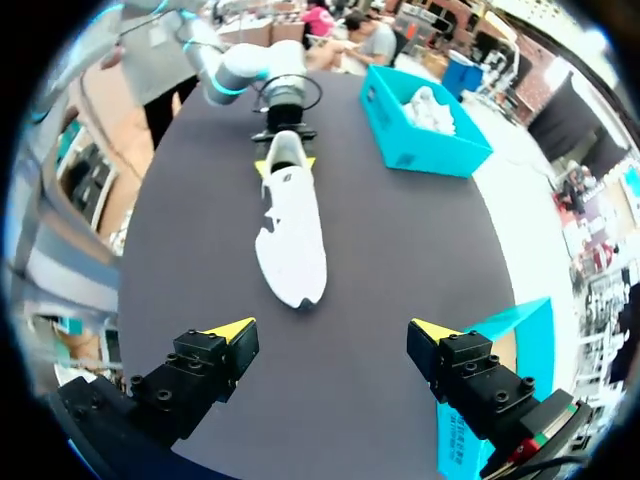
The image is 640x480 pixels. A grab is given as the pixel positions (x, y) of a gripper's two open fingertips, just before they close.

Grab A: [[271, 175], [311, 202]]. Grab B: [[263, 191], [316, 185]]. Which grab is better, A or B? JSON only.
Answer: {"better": "B", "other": "slips"}

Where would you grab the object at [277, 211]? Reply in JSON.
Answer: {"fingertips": [[265, 203], [321, 202]]}

